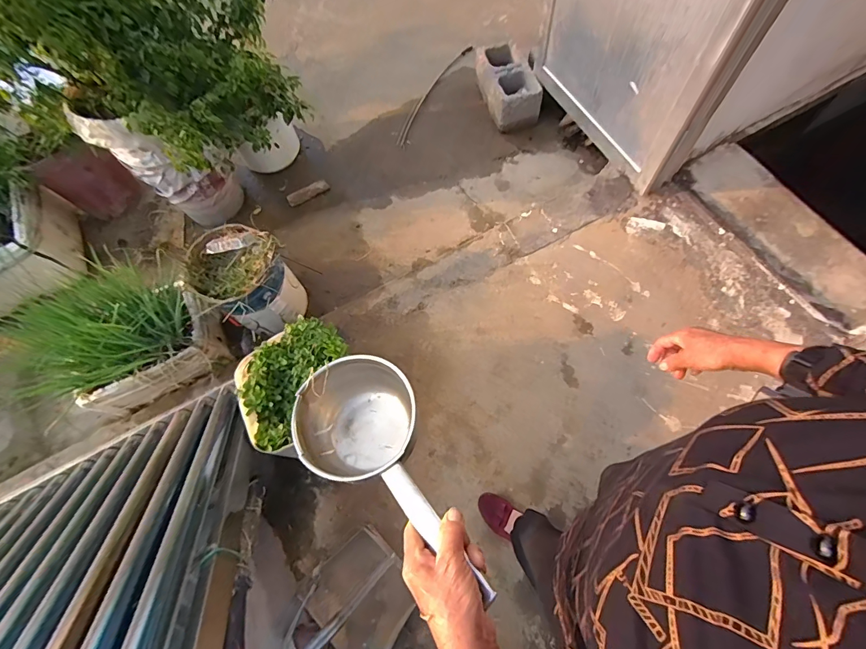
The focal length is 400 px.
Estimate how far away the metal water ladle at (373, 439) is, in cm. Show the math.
Endpoints: (390, 361), (430, 547)
Real size ≈ 22.8 cm
Size in the image = √((430 − 390)² + (547 − 361)²) = 190 px
Distance = focal length × real size / size in the image = 400 × 22.8 / 190 = 48.0 cm
